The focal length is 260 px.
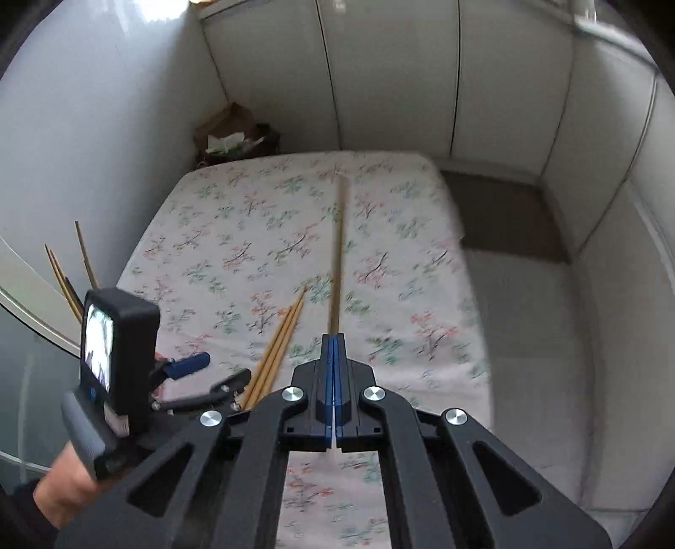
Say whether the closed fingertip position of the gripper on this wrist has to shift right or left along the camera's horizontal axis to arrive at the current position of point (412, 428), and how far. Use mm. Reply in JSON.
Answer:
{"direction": "right", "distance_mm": 21}

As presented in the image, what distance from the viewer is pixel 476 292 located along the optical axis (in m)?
0.62

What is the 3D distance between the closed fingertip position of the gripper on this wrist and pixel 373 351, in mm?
156

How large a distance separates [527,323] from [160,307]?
32.28 inches

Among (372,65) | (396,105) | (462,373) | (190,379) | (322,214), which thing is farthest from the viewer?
(396,105)

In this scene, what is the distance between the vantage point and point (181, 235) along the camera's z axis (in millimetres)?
423

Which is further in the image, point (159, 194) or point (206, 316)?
point (159, 194)

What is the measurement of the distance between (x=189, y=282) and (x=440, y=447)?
0.40 metres

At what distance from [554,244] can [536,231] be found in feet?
0.28

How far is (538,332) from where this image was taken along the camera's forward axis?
1.726ft

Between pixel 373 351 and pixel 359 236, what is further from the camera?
pixel 359 236

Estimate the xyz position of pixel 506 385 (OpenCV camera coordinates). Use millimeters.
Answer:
(412, 252, 483)

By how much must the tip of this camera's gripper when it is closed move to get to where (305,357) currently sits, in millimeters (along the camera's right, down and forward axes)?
(-32, 50, 152)

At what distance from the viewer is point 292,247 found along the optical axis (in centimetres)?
36.7

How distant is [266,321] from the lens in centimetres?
31.2

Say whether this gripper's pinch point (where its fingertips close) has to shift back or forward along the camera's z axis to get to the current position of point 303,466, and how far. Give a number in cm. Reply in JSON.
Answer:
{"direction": "forward", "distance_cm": 8.4}

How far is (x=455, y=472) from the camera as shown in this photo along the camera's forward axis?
0.155ft

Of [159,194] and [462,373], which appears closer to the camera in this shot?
[462,373]

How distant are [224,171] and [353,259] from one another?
38.9cm

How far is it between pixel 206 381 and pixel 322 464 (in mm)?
170

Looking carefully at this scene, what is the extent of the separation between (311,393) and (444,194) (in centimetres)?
40.6

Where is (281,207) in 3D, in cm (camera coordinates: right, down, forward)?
(-8.7, -12.0, 41.5)

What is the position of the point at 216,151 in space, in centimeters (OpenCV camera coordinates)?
(-32.4, -35.6, 60.6)

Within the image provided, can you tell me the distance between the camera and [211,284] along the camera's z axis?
0.35m

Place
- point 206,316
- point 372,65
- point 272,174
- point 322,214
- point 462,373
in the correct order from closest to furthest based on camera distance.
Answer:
1. point 462,373
2. point 206,316
3. point 322,214
4. point 272,174
5. point 372,65

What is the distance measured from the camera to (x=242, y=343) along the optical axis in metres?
0.30

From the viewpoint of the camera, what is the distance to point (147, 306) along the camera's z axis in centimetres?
11.8
